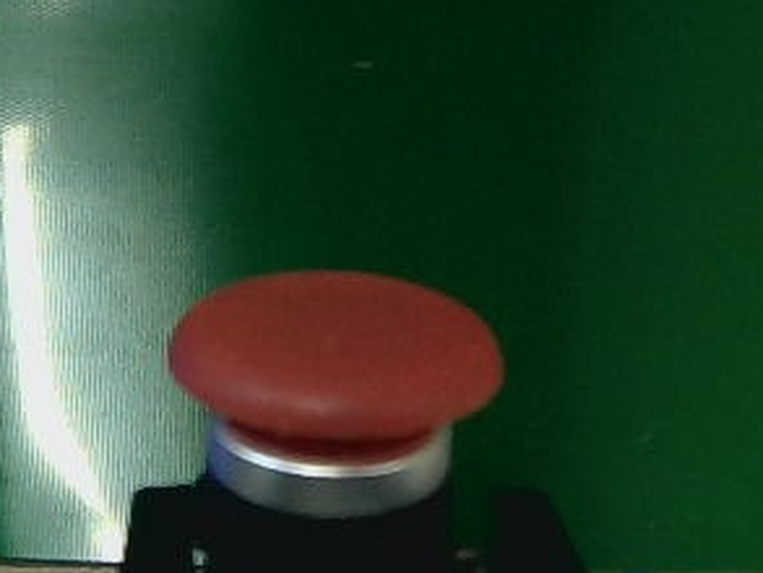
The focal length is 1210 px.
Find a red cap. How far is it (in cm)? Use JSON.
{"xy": [352, 360], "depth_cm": 13.8}
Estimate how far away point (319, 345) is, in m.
0.140
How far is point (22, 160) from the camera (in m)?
0.262
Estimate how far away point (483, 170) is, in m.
0.262
